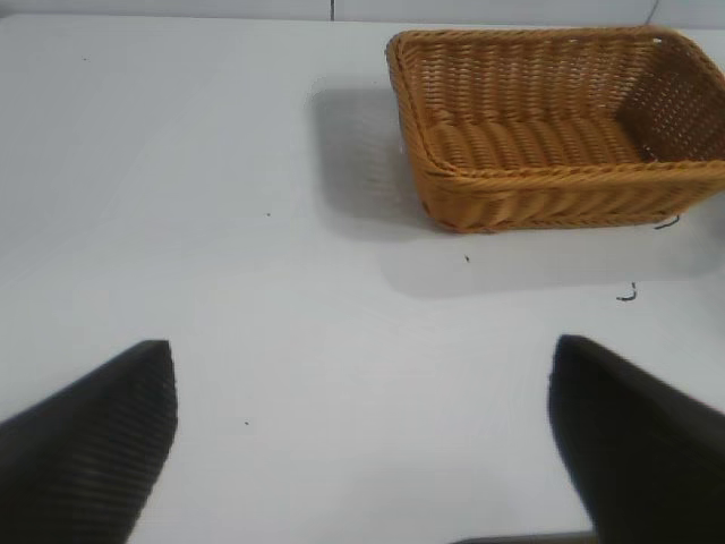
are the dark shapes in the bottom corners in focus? no, they're quite blurry.
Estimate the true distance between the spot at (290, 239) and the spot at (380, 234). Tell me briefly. Roughly 7.2 cm.
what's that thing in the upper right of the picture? a brown woven basket
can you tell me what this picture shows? an empty brown woven basket sits on a white surface with a few small dark marks, and two dark blurry gripper fingers poke in at the bottom corners.
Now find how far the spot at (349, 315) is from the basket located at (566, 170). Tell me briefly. Straight line: 18.2 cm.
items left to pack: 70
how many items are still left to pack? 70 items
